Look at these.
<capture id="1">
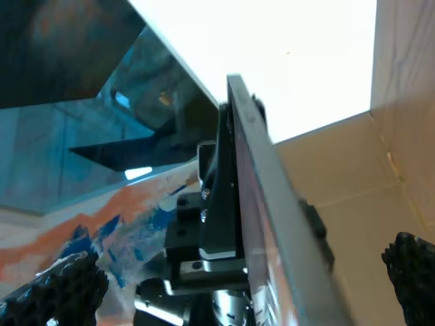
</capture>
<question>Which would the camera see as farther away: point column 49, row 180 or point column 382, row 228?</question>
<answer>point column 49, row 180</answer>
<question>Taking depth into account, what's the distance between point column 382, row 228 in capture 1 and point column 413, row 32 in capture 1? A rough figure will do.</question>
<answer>about 46 cm</answer>
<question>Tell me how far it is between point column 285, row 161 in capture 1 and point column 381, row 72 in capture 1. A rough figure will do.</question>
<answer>about 34 cm</answer>
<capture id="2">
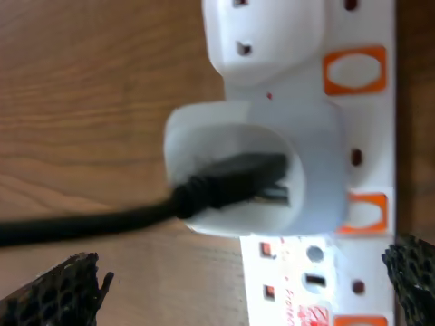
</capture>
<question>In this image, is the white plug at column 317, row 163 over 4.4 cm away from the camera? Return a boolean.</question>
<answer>true</answer>
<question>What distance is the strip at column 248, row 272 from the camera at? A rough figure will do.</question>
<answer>about 15 cm</answer>
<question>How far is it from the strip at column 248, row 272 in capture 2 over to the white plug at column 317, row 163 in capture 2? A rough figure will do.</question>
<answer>about 8 cm</answer>
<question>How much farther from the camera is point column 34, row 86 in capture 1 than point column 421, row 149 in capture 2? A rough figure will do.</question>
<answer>50 cm</answer>
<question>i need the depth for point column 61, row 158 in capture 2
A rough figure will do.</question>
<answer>about 25 cm</answer>
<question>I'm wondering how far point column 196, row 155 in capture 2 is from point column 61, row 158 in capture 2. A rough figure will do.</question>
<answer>about 19 cm</answer>
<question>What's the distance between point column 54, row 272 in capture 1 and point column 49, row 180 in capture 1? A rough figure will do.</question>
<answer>about 102 cm</answer>
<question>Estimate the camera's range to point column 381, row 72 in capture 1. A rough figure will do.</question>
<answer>about 60 cm</answer>
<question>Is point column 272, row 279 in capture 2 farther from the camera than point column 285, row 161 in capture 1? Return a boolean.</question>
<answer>false</answer>
